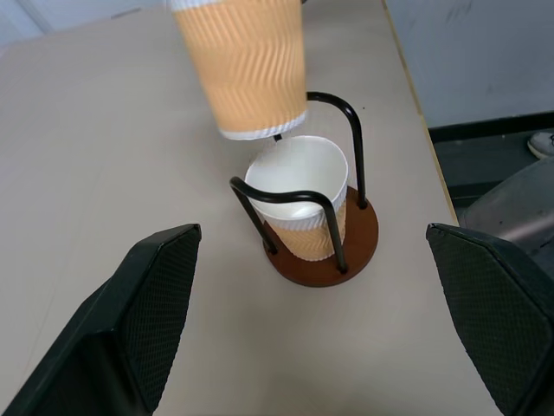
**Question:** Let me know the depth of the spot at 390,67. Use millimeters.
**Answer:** 396 mm.

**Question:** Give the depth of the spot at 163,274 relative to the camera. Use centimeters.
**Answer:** 8 cm.

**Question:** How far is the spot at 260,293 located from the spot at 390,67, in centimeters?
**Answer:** 30 cm.

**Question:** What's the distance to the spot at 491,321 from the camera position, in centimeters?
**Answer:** 7 cm.

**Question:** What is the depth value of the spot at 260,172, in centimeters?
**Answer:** 24 cm.

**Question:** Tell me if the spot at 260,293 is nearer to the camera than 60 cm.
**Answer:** Yes.

